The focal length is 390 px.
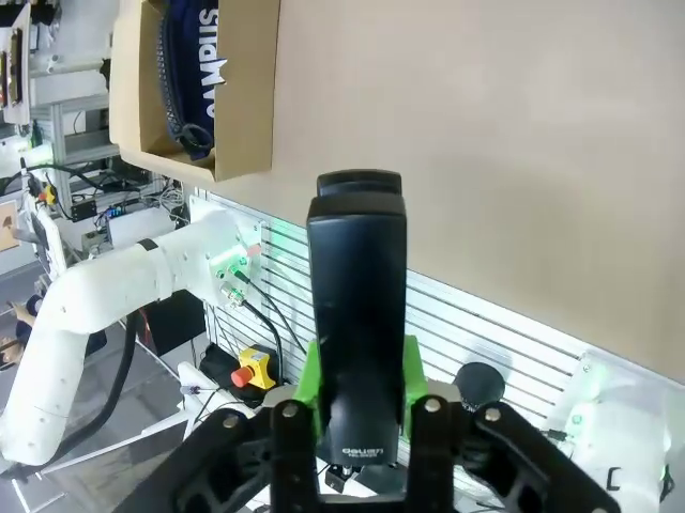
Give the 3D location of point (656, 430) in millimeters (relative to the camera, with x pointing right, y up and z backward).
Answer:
(383, -204, -326)

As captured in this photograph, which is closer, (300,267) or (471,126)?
(471,126)

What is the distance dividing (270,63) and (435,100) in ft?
0.652

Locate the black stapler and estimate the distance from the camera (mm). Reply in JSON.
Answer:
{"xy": [359, 290], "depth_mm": 108}

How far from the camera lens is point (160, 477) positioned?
78 millimetres

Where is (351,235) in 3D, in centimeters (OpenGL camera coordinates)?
(0.2, 0.8, -10.2)

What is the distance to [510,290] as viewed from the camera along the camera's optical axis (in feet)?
1.094

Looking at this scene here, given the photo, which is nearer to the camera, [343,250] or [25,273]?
[343,250]

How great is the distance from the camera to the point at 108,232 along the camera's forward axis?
6.824 feet

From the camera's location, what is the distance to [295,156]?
428mm

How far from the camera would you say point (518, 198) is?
0.990 feet

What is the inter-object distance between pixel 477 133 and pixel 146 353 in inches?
157.81

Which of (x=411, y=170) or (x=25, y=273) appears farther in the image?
(x=25, y=273)

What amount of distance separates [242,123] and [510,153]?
0.276m

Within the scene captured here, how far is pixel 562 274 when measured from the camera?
0.298 meters

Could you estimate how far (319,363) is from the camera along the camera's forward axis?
0.117m

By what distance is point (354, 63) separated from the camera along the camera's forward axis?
345mm

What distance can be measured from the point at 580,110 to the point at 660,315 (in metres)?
0.187
